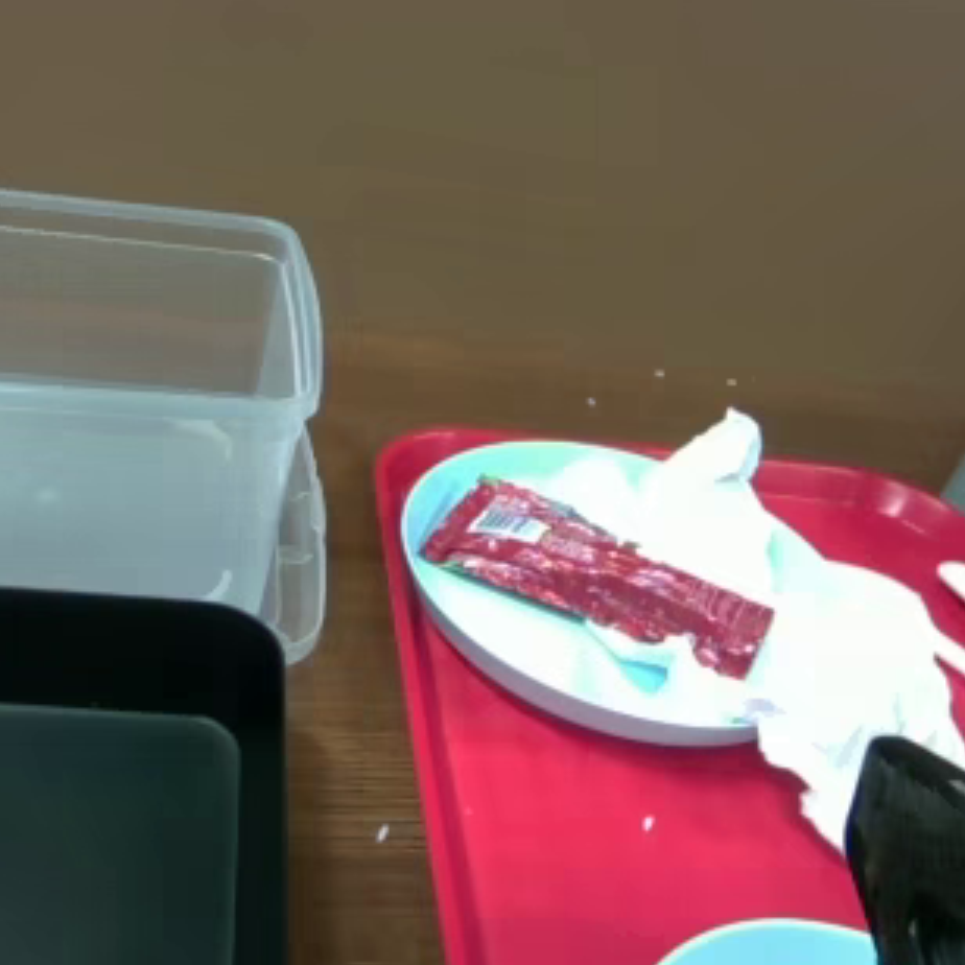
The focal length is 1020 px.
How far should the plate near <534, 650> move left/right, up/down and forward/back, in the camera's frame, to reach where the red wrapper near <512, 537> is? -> 0.004m left, then 0.039m up, then 0.032m forward
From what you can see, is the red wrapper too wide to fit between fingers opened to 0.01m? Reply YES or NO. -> YES
